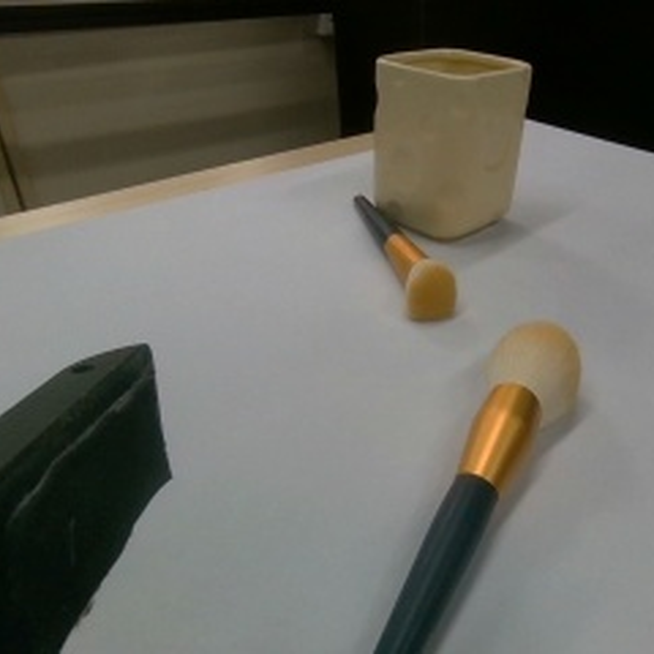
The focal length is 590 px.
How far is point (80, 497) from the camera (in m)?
0.069
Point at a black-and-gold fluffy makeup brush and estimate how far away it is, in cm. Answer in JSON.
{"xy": [532, 366], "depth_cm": 23.9}
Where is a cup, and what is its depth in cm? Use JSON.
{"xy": [453, 91], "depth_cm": 34.7}
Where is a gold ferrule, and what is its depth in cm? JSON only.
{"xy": [505, 426], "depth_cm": 22.1}
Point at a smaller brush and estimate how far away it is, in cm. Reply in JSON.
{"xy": [423, 276], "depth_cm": 31.8}
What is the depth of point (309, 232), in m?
0.415
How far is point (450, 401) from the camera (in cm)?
27.0
